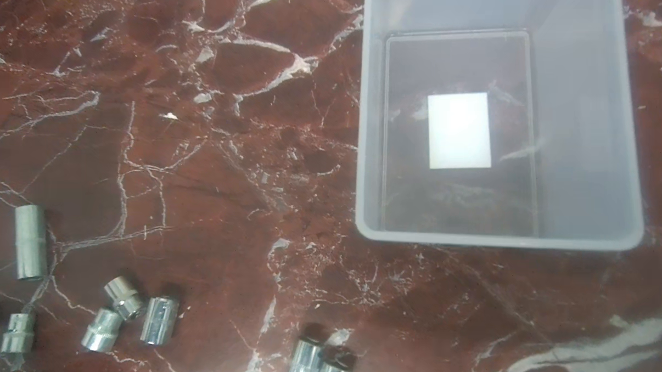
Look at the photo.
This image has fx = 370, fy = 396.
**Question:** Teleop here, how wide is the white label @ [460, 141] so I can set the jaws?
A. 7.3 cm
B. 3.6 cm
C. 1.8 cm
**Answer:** B

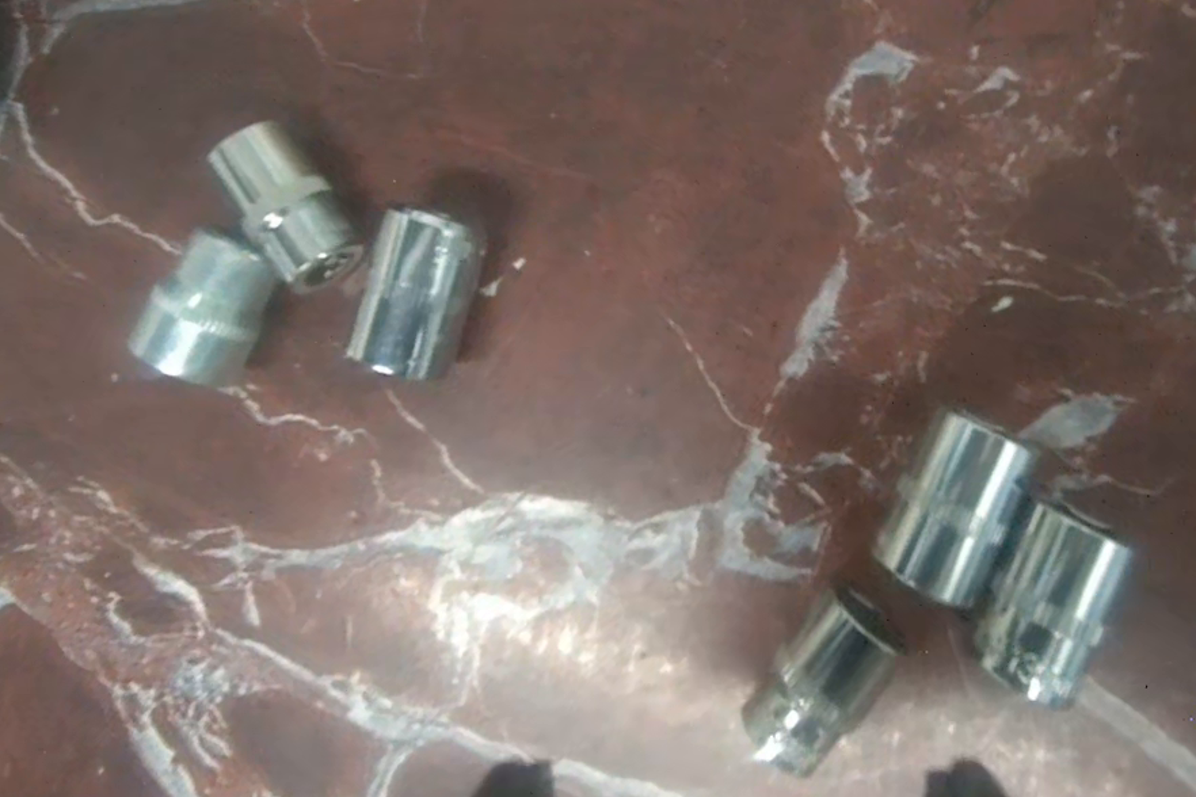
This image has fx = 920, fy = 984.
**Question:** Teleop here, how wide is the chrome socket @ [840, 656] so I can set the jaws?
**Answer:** 1.5 cm

